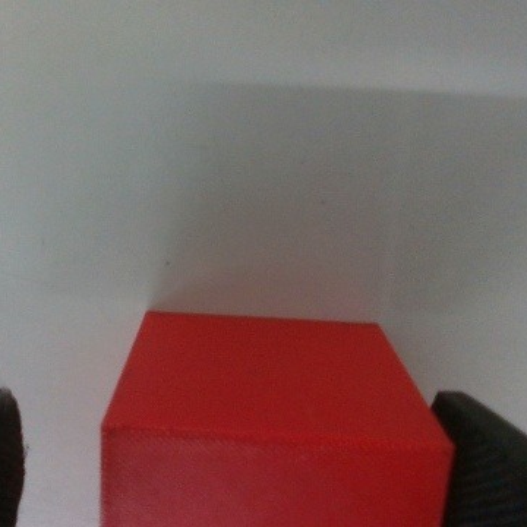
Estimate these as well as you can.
Input: On the wrist camera, does the arm need to shift up or down to be pointed dead at the red cube?
Output: Up
